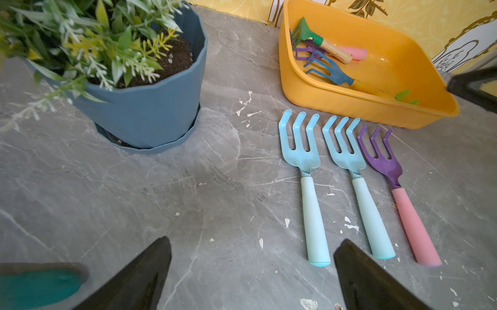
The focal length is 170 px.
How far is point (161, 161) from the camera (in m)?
0.227
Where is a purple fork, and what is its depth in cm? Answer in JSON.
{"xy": [387, 166], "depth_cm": 30.8}
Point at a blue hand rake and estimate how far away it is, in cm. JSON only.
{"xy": [304, 159], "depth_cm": 27.4}
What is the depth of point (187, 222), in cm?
20.5
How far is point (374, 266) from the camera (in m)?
0.072
